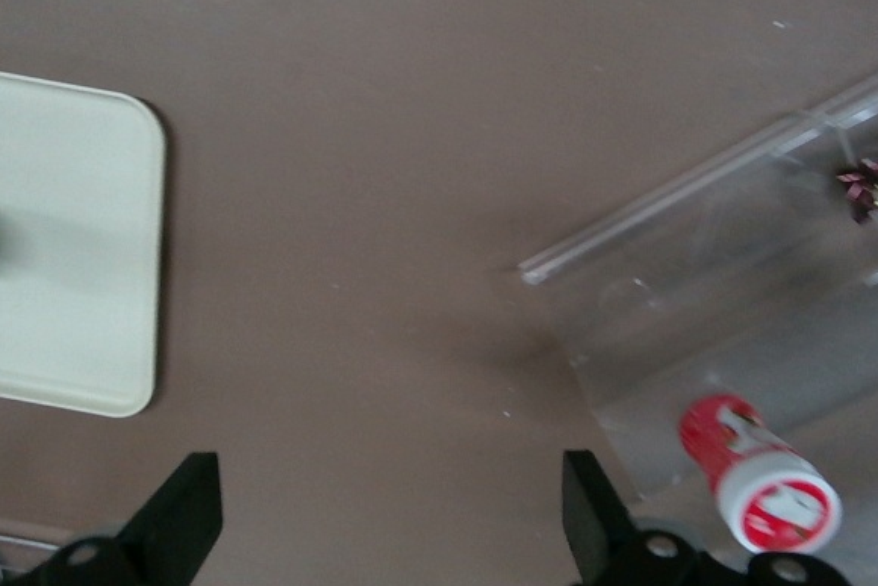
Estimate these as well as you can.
<question>Give the two-axis move, ignoring depth, that centers the gripper on the red-lidded gum bottle seen at (757, 473).</question>
<answer>17.7 cm right; 7.7 cm down</answer>
<question>What's the depth of the red-lidded gum bottle seen at (757, 473) in this frame?</question>
<answer>Approx. 29.7 cm</answer>
<question>Along the gripper's forward direction, how far do the fingertips have left to the tray seen at (62, 317)?</question>
<answer>Approx. 31.6 cm</answer>
<question>How big is the sideways gap from the hand to the tray seen at (62, 317), and which way?</question>
<answer>29.4 cm left</answer>
